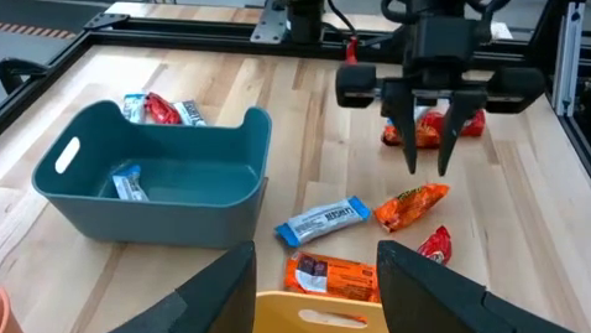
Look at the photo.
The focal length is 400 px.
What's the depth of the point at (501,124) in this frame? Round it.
The depth is 53 centimetres.

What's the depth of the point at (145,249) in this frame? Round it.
The depth is 38 centimetres.

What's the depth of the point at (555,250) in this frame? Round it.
The depth is 39 centimetres.

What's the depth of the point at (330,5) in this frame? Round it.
The depth is 64 centimetres.

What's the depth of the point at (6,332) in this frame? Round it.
The depth is 24 centimetres.

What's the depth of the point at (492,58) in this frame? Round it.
The depth is 63 centimetres.

